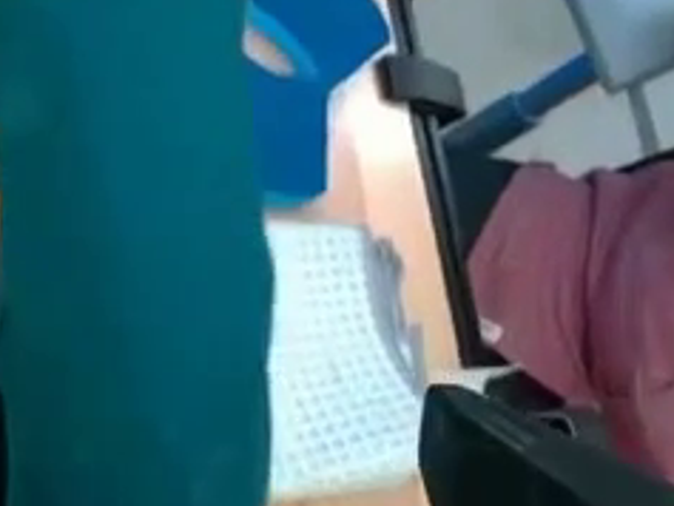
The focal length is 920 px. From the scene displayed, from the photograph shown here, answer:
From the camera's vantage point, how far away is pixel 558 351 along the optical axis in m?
0.77

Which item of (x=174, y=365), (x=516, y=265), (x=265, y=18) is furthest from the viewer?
(x=516, y=265)

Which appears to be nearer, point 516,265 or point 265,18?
point 265,18

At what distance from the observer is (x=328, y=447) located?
365mm

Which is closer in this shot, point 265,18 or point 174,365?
point 174,365

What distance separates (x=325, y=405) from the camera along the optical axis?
37.6 centimetres

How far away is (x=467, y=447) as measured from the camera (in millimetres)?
99

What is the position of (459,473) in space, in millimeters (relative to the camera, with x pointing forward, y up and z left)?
(102, -23, -12)

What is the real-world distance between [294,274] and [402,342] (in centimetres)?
6.2

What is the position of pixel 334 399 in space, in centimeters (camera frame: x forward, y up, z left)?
(38.0, -5.9, 0.3)

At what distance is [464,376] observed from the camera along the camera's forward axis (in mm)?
460

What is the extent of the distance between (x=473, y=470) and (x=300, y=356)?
28.6cm

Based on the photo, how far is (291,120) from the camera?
1.407ft

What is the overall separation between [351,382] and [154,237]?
1.013ft

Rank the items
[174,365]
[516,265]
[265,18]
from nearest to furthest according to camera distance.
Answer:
[174,365], [265,18], [516,265]

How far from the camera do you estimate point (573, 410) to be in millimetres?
766

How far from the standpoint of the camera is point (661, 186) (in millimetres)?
898

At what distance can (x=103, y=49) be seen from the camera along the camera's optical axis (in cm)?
8.8

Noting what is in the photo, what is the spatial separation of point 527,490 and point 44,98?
0.06 metres

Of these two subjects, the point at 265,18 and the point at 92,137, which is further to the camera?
the point at 265,18

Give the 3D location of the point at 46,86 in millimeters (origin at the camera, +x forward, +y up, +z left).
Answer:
(85, 16, 28)

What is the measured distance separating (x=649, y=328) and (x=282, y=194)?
1.565ft

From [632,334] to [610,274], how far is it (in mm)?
57
